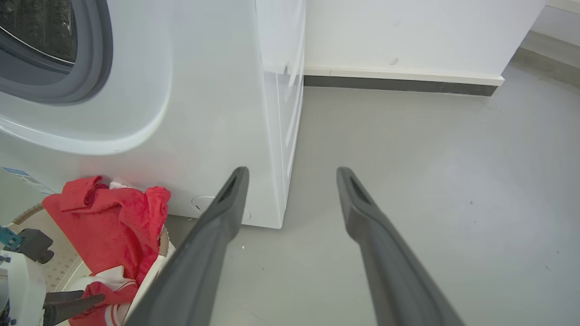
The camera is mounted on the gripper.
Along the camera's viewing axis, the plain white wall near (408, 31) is 67.5 centimeters out.
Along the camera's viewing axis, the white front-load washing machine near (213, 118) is 24.6 centimeters out.
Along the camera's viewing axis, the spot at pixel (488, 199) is 53.0 centimeters out.
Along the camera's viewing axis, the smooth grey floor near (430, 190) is 55.3 centimeters out.
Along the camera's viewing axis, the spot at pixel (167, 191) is 36.0 centimeters out.
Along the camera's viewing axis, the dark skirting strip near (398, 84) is 80.5 centimeters out.
